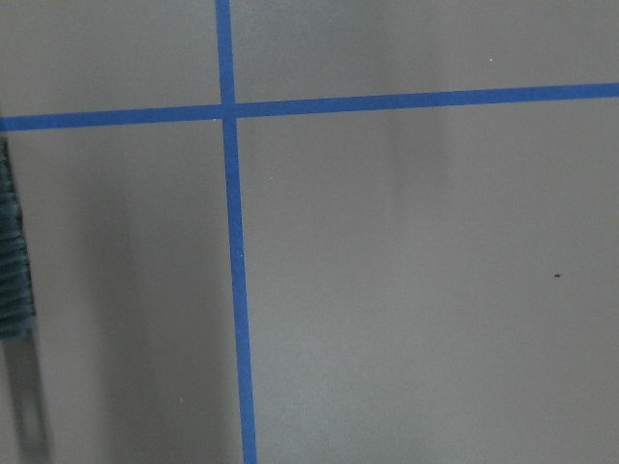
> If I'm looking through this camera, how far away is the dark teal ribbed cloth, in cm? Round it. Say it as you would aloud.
Thirty centimetres.
